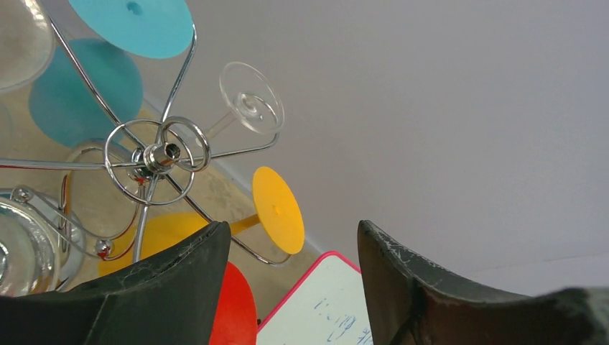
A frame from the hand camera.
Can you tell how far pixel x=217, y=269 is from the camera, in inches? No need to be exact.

5 inches

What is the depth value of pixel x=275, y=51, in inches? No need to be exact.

19 inches

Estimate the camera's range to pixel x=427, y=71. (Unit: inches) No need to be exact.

18 inches

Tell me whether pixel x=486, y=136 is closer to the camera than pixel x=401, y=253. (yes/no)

No

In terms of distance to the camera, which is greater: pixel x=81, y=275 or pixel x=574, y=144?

Pixel x=574, y=144

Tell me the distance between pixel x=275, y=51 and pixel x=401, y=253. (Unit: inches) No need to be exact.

17 inches

